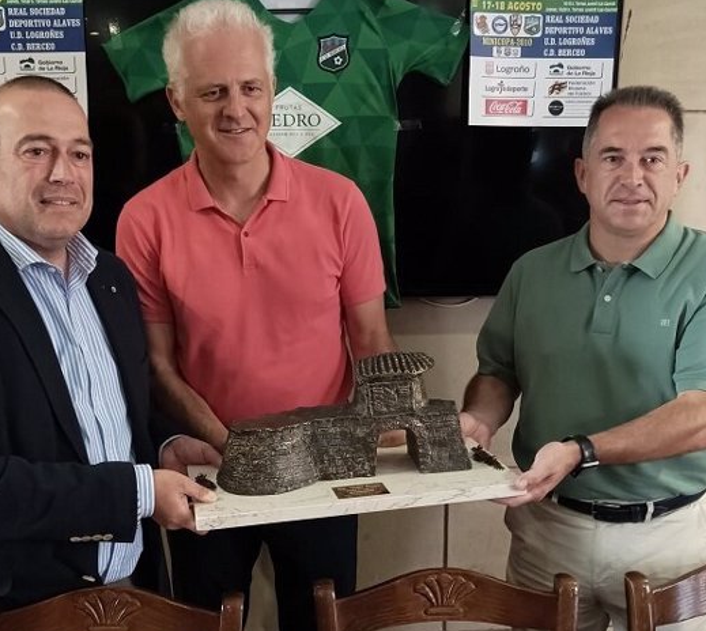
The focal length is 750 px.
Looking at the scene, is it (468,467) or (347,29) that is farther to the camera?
(347,29)

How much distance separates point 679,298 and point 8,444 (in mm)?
1337

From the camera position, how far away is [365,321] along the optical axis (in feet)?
5.99

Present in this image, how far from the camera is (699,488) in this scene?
1.67m

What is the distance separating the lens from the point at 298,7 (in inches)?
78.1

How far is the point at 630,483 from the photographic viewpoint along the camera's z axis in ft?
5.36

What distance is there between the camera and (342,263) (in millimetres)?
1782

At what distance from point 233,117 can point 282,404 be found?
657 mm

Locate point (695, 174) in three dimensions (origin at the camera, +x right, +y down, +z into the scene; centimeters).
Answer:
(101, -42, 227)

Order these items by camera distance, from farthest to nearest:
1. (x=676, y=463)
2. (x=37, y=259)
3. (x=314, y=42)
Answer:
(x=314, y=42) > (x=676, y=463) > (x=37, y=259)

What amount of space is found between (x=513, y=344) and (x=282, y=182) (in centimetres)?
66

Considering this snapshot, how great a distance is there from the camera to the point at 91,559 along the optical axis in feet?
4.59

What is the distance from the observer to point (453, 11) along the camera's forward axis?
6.69 feet

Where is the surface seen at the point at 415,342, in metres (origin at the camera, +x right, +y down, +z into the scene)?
(0.19, 0.08, 2.27)

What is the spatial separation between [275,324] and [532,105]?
1.00 metres

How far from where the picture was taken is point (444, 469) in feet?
4.96

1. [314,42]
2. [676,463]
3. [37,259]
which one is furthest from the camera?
[314,42]

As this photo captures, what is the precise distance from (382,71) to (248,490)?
1216 millimetres

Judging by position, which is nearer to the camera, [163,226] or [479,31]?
[163,226]

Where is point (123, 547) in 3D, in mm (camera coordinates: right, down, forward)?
(-447, 450, 1455)

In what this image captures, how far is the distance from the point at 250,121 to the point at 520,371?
33.1 inches

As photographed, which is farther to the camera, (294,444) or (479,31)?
(479,31)

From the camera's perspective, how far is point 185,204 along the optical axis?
1.73 meters
